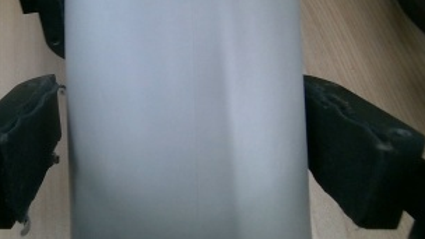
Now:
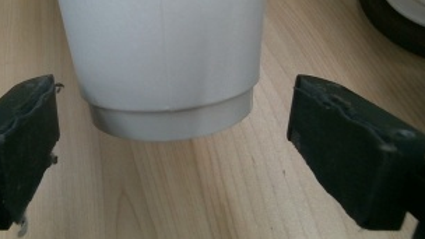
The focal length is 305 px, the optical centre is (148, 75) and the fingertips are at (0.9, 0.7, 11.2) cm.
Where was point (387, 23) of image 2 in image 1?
[421, 8]
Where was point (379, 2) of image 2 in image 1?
out of view
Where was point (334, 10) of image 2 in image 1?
out of view
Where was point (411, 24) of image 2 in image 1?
out of view
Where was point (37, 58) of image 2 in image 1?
[14, 14]
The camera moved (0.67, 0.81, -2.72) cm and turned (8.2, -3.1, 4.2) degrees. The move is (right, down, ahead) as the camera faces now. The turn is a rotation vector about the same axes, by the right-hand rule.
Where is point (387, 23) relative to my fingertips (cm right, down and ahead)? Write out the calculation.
Same point in image 1: (421, 8)
Lens distortion: small
Corrected for the turn = (421, 8) rotated by (-8.2, 3.1, -4.2) degrees = (440, 30)
Parallax in x = 440 - 387 = 53 px
Pixels from centre = 440 - 148 = 292 px
Depth = (focal length · move right - pixels from centre · move ahead) / parallax = (305 · 0.67 - 292 · (-2.72)) / 53 = (204.35 - (-794.24)) / 53 = 998.59 / 53 = 18.8 cm
Right of the camera ≈ 14.9 cm
Down from the camera ≈ -3.3 cm
From the fingertips = (right, down, depth) - fingertips = (14.9, -3.3, 18.8) - (0.9, 0.7, 11.2) = (14.0, -4.0, 7.6) cm
Would closing now pinch that exact spot? no
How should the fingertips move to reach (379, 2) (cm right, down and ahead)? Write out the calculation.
Same point in image 1: out of view, so can't triangulate
Estimated depth ≈ 19.9 cm
Right of the camera = (x - centre x) · depth / focal length = (379 - 148) · 19.9 / 305 = 15.1 cm
Down from the camera = (y - centre y) · depth / focal length = (2 - 75) · 19.9 / 305 = -4.8 cm
From the fingertips = (right, down, depth) - fingertips = (15.1, -4.8, 19.9) - (0.9, 0.7, 11.2) = (14.2, -5.5, 8.7) cm
Would closing now pinch that exact spot? no
